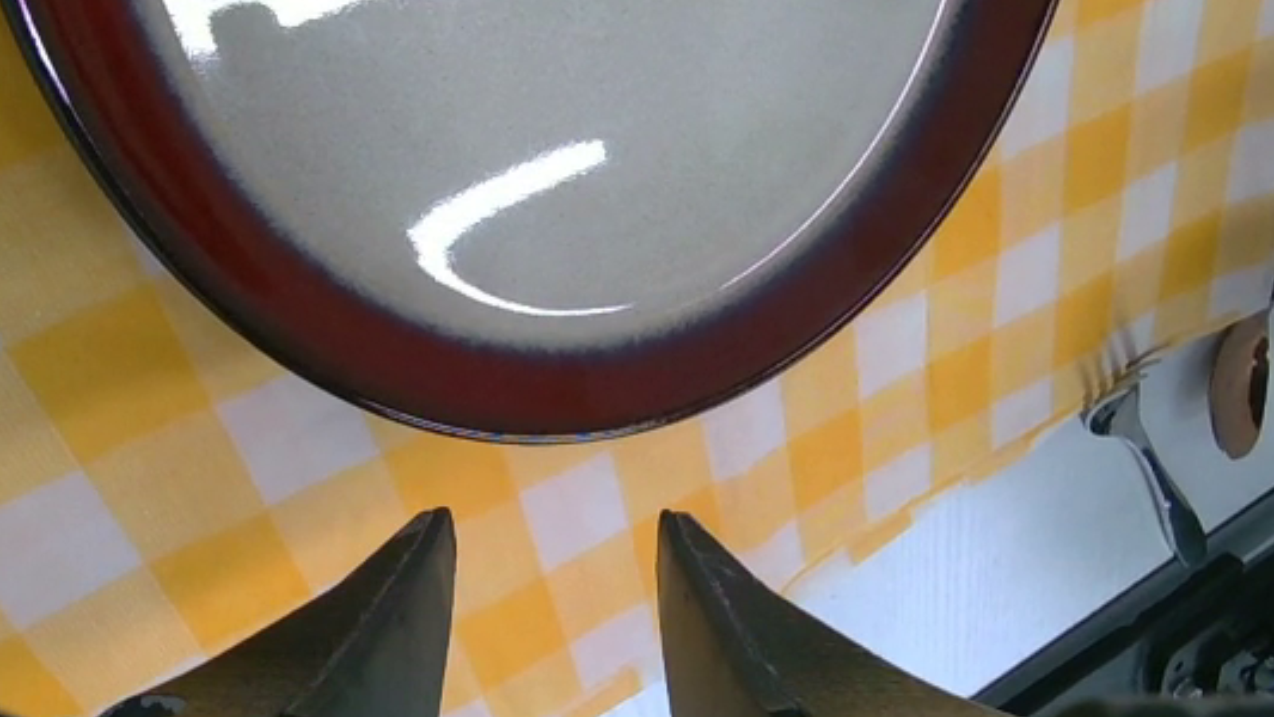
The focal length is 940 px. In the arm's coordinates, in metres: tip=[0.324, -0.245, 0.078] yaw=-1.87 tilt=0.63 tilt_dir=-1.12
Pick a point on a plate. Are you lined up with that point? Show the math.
Plate: pixel (512, 374)
Going straight down, the gripper lands at: (463, 436)
Error right in the picture ≈ 0.014 m
Error up in the picture ≈ 0.008 m
Picture right, in the arm's axes = (cos(yaw), sin(yaw)) = (cos(-1.87), sin(-1.87)) = (-0.295, -0.956)
Picture up, in the arm's axes = (-sin(yaw), cos(yaw)) = (0.956, -0.295)
Move = error right × picture right + error up × picture up = 0.014 × (-0.295, -0.956) + 0.008 × (0.956, -0.295) = (0.004, -0.016) m
Target = tip + move = (0.324, -0.245) + (0.004, -0.016) = (0.328, -0.261) m
Distance to move = √(0.004² + (-0.016)²) = 0.016 m
Lined up (within 0.02 m)? 0.016 < 0.02, so yes
